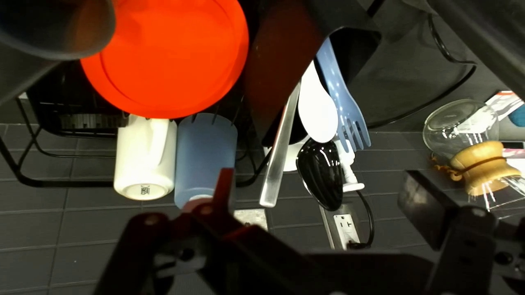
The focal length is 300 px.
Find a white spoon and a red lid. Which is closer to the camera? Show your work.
White spoon: at (316, 105), depth ~ 26.4 cm
Red lid: at (165, 70), depth ~ 30.0 cm
Compare the depths: 26.4 < 30.0
Closer to the camera: white spoon
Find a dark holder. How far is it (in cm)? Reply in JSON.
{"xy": [300, 21], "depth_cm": 23.1}
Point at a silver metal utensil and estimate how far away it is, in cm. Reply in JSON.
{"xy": [279, 148], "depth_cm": 25.7}
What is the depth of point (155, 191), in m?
0.38
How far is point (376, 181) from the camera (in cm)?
57.0
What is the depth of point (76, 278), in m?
0.36
